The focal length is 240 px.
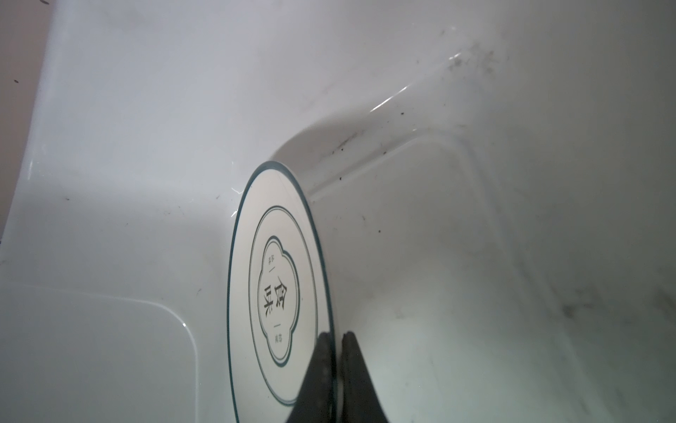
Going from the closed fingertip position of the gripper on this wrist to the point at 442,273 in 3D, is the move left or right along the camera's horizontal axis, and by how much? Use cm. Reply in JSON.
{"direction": "right", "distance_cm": 5.6}

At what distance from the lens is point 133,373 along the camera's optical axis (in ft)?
0.547

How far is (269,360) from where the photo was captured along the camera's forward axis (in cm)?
16.9

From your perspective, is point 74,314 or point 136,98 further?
point 74,314

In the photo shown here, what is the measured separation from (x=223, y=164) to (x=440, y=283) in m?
0.178

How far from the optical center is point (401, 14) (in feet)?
0.371

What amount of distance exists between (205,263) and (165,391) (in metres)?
0.091

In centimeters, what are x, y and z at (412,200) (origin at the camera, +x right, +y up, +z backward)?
(4.4, 0.4, -13.8)

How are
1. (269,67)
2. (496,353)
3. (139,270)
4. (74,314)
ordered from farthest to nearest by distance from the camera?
1. (139,270)
2. (74,314)
3. (269,67)
4. (496,353)

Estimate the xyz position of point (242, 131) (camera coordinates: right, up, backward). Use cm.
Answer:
(-6.6, 5.0, -16.6)

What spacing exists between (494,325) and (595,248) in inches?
1.88

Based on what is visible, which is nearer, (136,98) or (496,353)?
(496,353)

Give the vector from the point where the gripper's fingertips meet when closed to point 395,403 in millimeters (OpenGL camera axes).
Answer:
(32, -46, -31)

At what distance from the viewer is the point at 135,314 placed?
0.177m

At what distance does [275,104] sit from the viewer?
5.93 inches

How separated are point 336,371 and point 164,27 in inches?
5.88

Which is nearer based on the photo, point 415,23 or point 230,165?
point 415,23

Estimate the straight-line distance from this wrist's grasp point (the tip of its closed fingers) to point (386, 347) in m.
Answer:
0.052

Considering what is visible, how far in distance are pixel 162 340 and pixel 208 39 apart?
200 mm

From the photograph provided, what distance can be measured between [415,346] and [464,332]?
2.6 centimetres

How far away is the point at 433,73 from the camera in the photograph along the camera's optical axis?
13.5cm

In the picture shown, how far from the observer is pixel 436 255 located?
0.410ft

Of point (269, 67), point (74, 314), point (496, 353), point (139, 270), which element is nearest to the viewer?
point (496, 353)

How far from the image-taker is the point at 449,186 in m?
0.127

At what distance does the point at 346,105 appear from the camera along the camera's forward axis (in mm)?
155

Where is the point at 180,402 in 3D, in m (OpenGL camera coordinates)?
(-0.120, -0.139, -0.180)

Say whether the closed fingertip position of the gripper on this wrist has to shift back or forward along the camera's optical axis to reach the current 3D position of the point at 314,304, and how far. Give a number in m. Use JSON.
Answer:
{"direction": "forward", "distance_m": 0.039}
